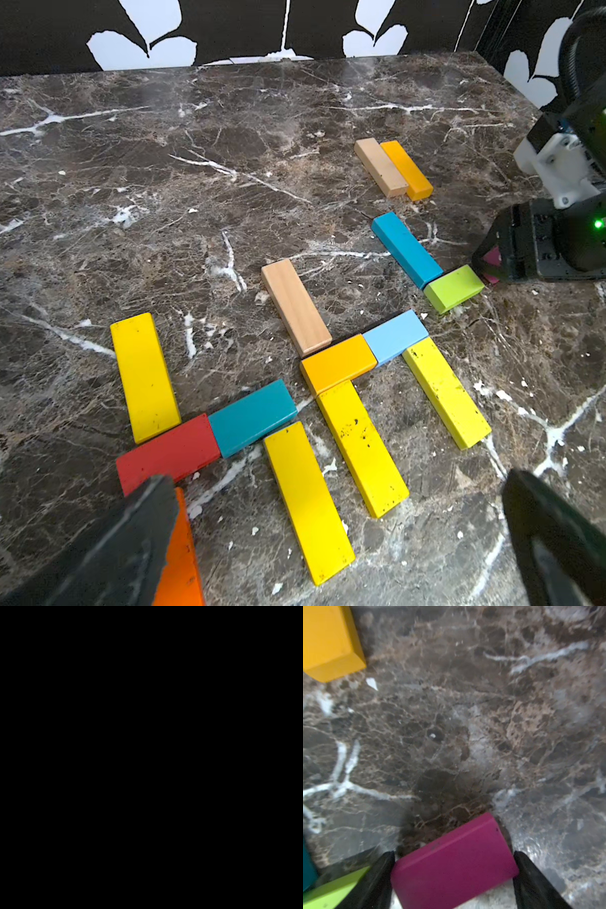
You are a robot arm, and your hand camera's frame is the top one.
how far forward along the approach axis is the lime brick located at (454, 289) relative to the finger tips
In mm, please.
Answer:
about 252mm
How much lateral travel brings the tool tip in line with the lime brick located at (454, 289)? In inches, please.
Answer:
right: 4.9in
